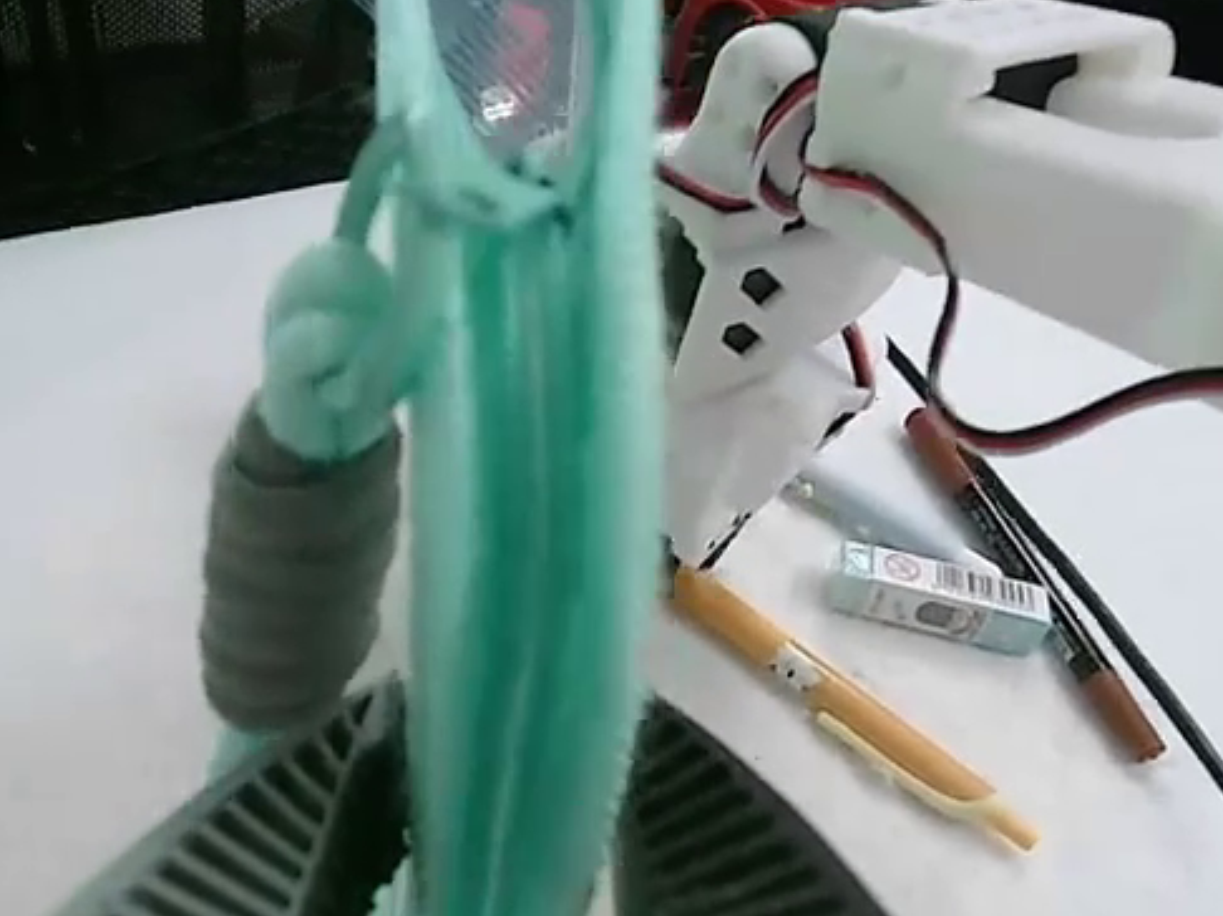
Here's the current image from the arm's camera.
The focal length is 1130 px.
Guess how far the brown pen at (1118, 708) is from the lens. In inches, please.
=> approx. 12.4 inches
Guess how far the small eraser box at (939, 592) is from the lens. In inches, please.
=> approx. 13.1 inches
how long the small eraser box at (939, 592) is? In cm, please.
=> approx. 6.2 centimeters
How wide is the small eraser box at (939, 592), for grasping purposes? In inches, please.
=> approx. 0.9 inches
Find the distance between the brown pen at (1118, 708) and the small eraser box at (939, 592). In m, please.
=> approx. 0.055 meters
